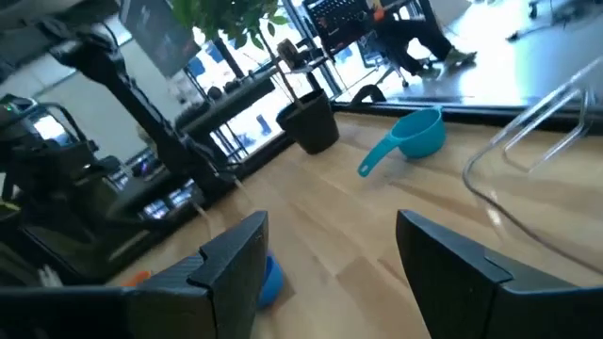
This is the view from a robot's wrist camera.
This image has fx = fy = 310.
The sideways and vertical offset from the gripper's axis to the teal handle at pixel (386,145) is 3.8 inches right and 2.3 inches down.
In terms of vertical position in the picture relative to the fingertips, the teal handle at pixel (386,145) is further up.
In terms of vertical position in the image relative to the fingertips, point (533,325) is further down.
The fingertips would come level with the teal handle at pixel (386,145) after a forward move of 12.0 inches.
